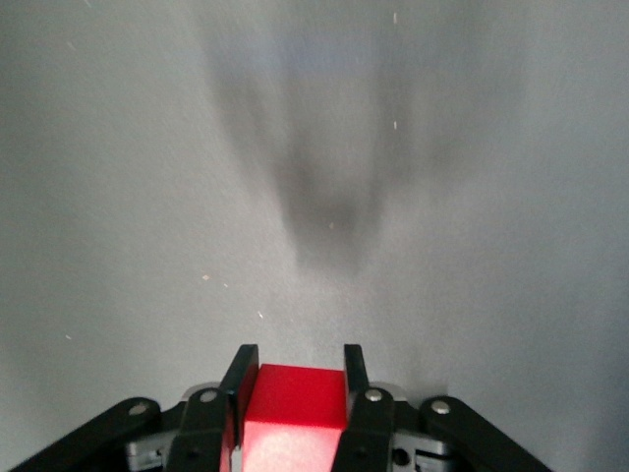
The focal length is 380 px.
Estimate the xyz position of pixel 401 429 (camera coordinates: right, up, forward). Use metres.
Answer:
(0.024, -0.054, 0.106)

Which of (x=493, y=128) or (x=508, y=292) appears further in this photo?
(x=508, y=292)

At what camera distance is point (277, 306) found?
219mm

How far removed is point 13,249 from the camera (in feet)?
0.683

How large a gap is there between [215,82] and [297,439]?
148 mm

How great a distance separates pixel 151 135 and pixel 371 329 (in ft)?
0.516

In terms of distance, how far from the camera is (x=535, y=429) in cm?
25.4

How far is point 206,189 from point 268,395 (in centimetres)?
10.7

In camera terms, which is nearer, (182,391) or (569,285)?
(569,285)

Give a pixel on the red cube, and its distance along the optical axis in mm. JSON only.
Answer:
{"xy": [292, 421], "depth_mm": 119}

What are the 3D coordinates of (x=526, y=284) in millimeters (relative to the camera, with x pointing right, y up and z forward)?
(116, -26, 209)

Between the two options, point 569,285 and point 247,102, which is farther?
point 569,285

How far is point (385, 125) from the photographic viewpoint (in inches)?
6.92

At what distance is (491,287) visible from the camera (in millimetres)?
210

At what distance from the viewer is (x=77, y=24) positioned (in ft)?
0.530

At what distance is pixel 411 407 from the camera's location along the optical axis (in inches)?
4.69

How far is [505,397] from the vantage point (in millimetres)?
243

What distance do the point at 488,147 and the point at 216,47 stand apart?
13.2cm
